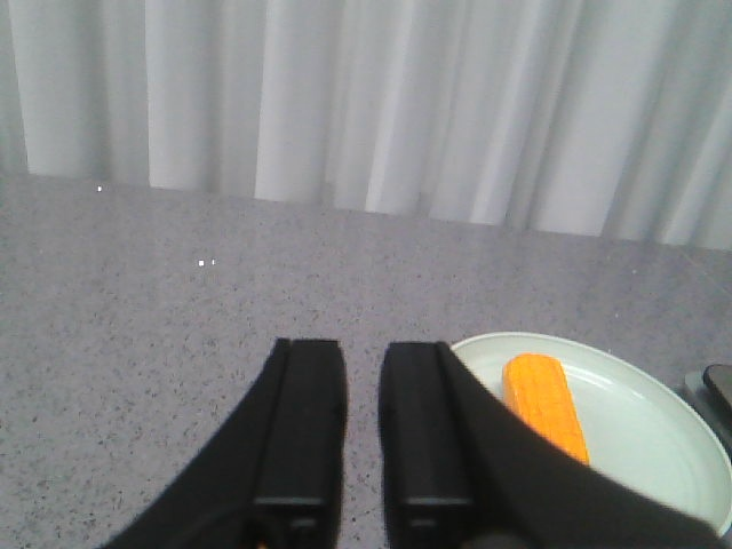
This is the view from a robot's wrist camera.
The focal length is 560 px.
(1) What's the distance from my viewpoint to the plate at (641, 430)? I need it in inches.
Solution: 15.9
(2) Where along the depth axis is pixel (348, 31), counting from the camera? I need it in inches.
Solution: 25.6
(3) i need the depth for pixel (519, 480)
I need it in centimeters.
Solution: 6.8
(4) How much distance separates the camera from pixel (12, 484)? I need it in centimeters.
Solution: 31.8
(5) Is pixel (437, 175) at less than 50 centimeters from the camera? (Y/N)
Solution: N
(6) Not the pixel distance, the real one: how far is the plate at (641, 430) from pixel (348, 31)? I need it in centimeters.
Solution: 50.4
